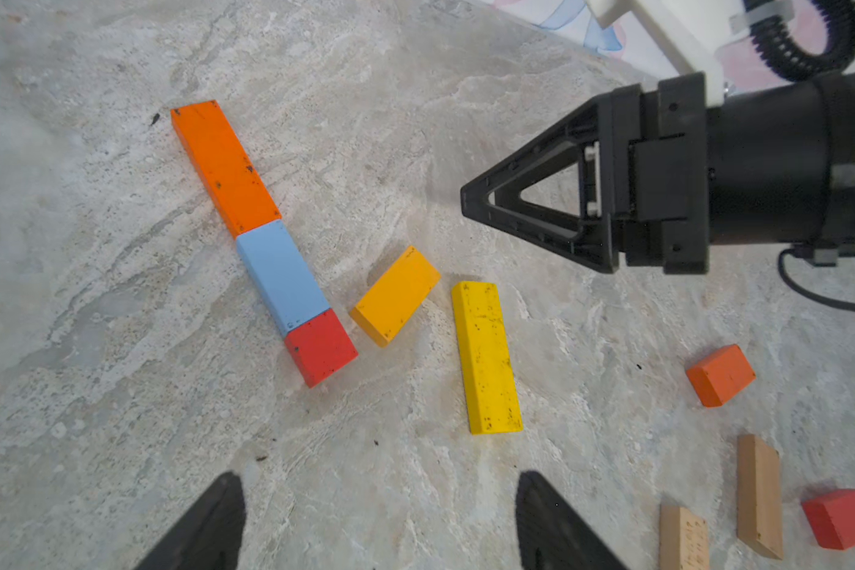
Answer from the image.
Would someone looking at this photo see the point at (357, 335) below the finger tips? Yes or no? No.
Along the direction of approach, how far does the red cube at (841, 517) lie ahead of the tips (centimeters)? 13.5 centimeters or so.
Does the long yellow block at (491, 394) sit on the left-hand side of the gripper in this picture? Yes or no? No
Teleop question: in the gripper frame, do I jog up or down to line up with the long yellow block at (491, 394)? It's down in the gripper's frame.
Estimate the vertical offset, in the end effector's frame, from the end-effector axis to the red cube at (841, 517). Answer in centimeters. Go 22.5 centimeters down.
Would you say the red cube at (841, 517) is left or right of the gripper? Right.
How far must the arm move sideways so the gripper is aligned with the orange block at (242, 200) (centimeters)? It comes to 8.3 centimeters to the left.
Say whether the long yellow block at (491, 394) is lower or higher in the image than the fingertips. In the image, the long yellow block at (491, 394) appears higher than the fingertips.
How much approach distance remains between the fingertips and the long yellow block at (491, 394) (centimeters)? 12.5 centimeters from the fingertips.
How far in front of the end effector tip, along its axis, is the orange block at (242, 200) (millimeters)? About 169 millimeters, forward only.
